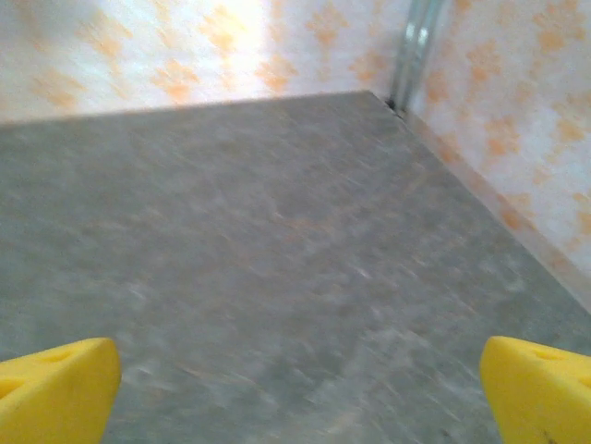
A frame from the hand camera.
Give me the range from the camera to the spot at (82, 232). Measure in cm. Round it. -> 33 centimetres
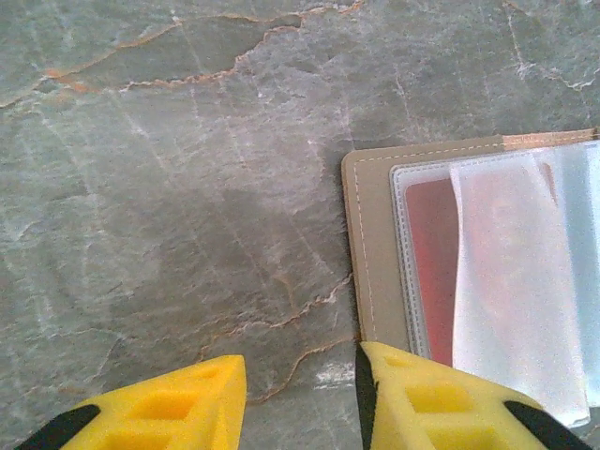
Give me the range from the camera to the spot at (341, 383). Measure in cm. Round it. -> 12 centimetres
